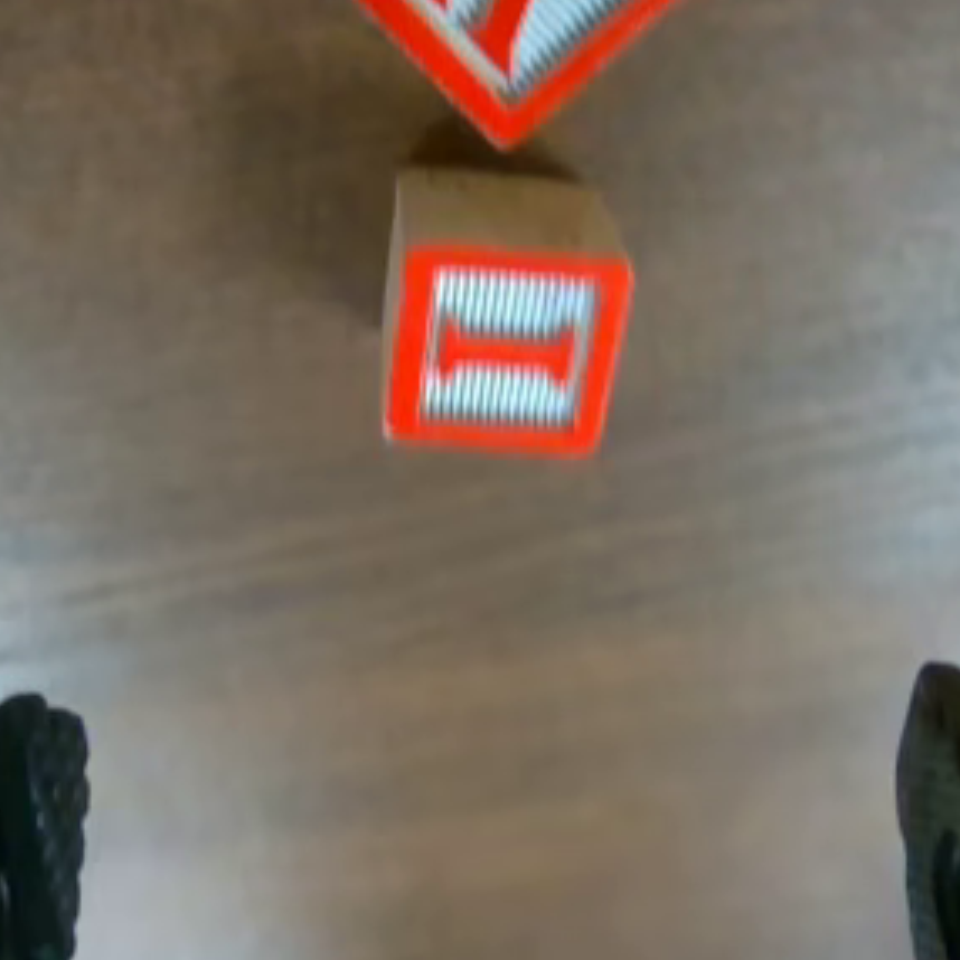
Looking through the camera, the red block seen at x=508, y=286 is about 142 millimeters away.
The true width of the red block seen at x=508, y=286 is 31 millimeters.
